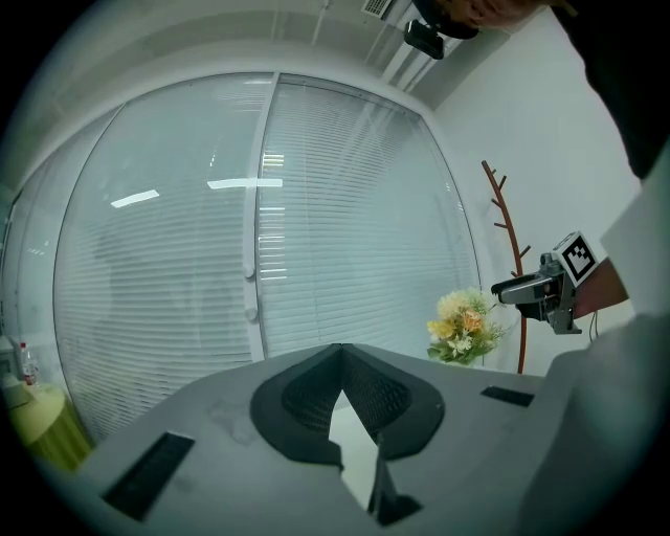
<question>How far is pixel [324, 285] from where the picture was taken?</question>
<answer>Its depth is about 17.2 in.</answer>
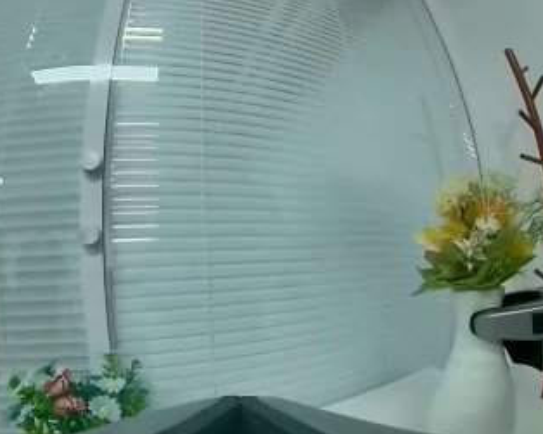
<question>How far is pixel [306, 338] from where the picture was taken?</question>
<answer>Its depth is about 16.9 in.</answer>
